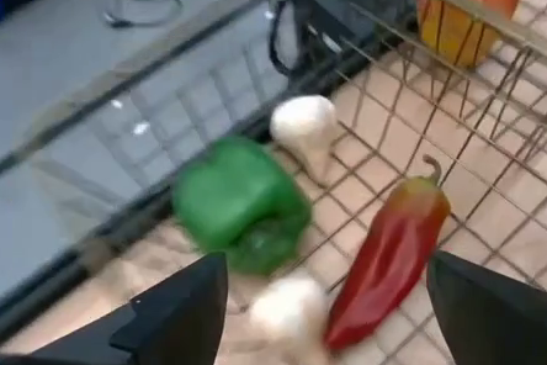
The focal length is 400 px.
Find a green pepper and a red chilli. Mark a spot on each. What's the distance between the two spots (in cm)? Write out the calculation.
Green pepper: at (240, 204), depth ≈ 22.5 cm
Red chilli: at (387, 264), depth ≈ 24.1 cm
Gap in the image plane ≈ 9.4 cm
Depth gap = 24.1 - 22.5 = 1.6 cm
Straight-line distance = √(gap in the image plane² + depth gap²) = √(9.4² + 1.6²) = 9.5 cm
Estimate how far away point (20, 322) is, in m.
0.273
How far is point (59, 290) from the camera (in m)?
0.279
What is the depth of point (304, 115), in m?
0.281
